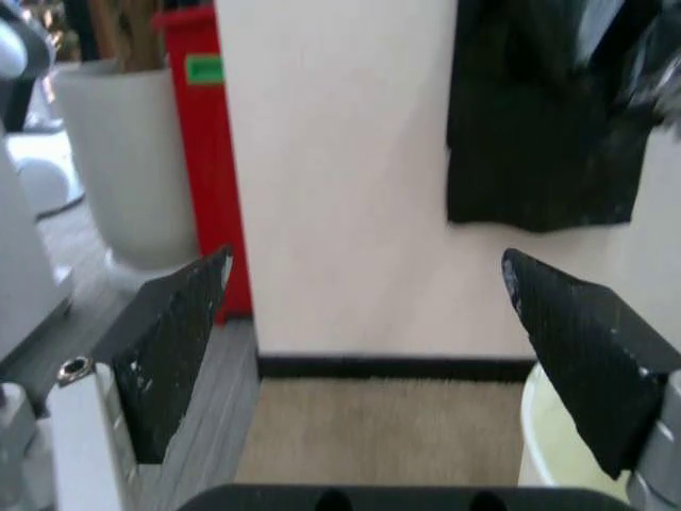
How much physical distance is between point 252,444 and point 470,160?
0.582 metres

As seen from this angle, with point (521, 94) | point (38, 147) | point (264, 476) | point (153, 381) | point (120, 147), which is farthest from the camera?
point (38, 147)

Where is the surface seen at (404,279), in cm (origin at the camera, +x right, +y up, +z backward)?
(13.6, -3.3, -70.7)

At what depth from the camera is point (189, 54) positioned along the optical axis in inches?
28.17

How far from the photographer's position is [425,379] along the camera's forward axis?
78.5 centimetres

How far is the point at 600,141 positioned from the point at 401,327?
0.428 metres

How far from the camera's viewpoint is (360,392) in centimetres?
77.1

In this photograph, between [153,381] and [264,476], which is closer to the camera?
[153,381]

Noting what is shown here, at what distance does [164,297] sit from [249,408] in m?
0.730

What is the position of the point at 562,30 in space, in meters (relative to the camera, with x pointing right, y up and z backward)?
(0.257, 0.196, -0.392)

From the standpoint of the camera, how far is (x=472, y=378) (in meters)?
0.776

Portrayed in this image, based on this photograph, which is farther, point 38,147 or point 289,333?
point 38,147

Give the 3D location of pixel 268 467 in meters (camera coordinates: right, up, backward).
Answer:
(-0.135, -0.304, -0.662)

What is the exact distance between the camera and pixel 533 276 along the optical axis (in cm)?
10.7

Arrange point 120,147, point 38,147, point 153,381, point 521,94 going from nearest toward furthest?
point 153,381, point 521,94, point 120,147, point 38,147

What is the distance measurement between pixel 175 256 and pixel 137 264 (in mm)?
104

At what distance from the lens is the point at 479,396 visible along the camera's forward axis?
753mm

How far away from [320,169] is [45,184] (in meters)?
1.514

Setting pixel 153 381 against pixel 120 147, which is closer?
pixel 153 381

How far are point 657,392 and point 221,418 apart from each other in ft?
2.582

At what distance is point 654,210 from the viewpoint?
0.609 metres

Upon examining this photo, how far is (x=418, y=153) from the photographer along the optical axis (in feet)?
2.010

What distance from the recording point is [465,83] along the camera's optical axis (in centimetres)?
53.3
